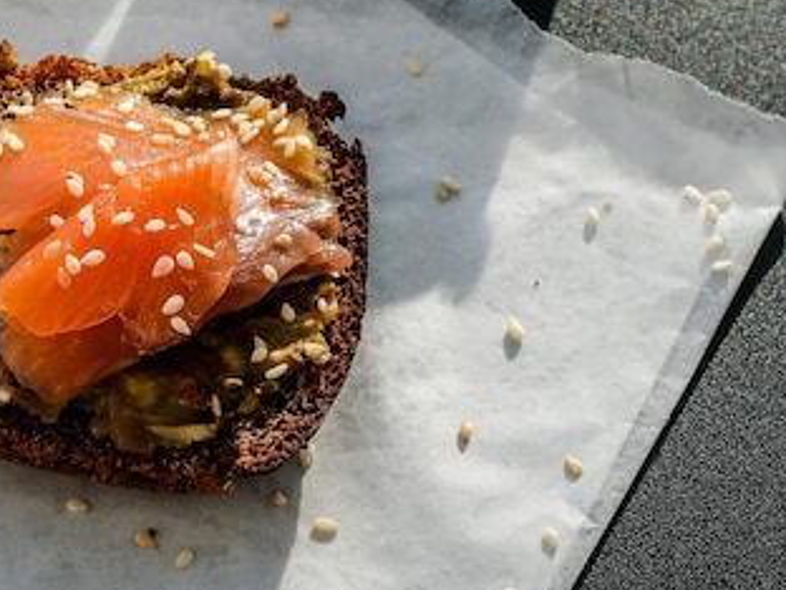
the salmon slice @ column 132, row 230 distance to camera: 22.2 inches
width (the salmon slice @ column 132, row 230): 1.9 inches
